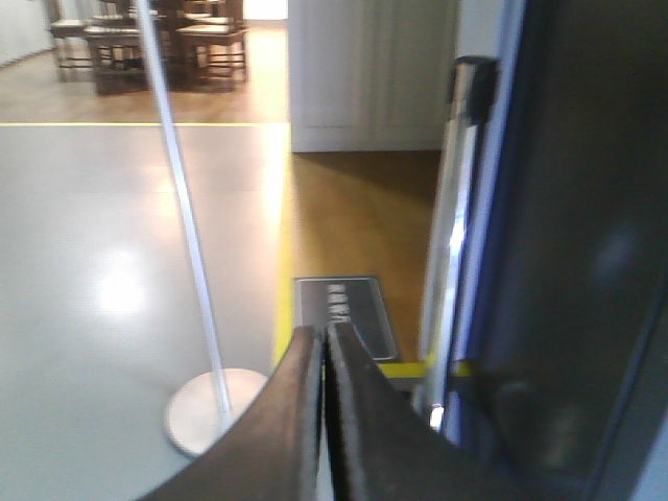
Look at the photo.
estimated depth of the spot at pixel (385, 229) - 212 cm.
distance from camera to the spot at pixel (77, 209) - 233 cm.
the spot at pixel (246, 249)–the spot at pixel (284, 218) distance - 30 cm.
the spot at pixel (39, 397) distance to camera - 133 cm.
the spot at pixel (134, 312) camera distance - 164 cm.
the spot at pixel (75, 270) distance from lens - 186 cm.
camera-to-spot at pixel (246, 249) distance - 198 cm.
